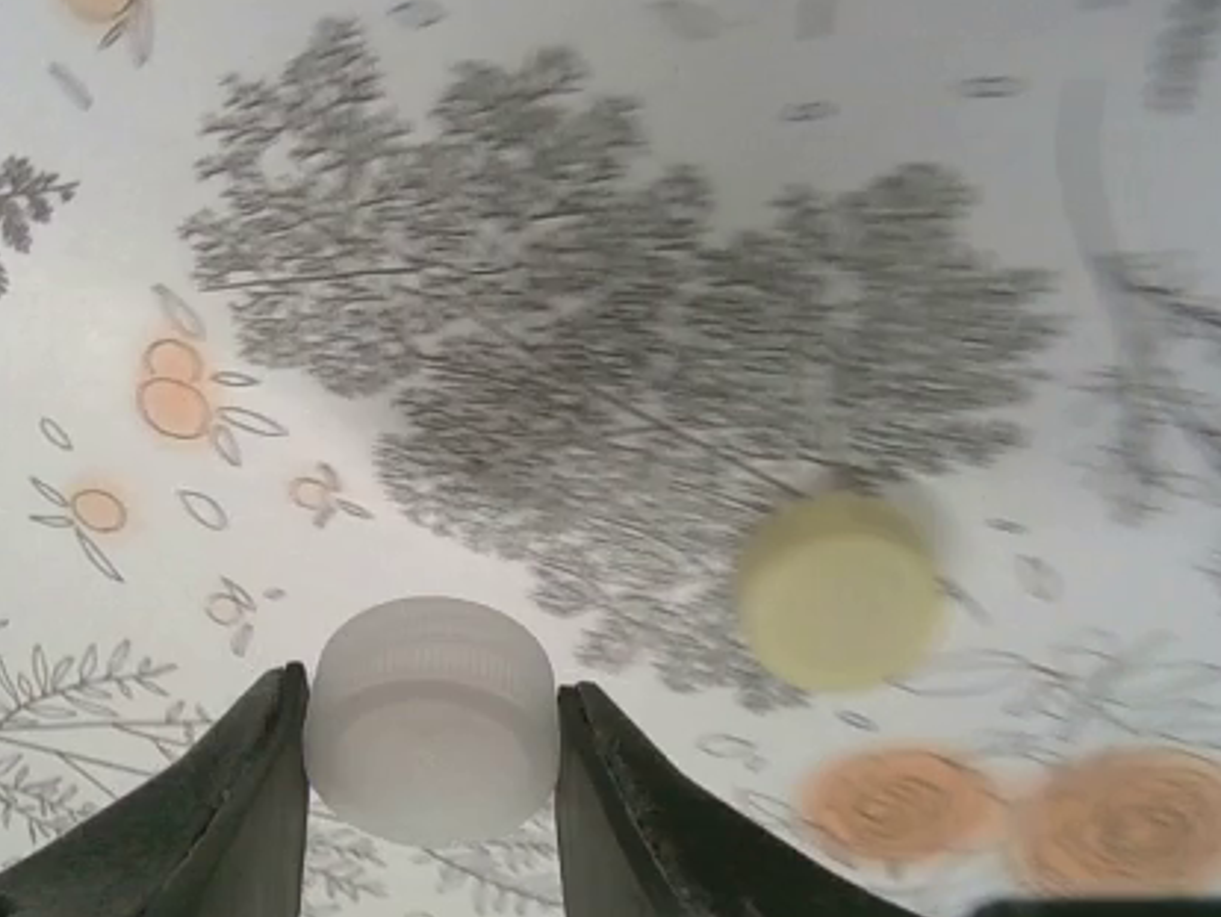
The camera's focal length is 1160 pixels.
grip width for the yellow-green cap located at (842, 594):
0.030 m.
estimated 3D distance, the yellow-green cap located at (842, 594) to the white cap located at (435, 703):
0.072 m.
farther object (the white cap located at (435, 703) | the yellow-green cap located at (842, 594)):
The yellow-green cap.
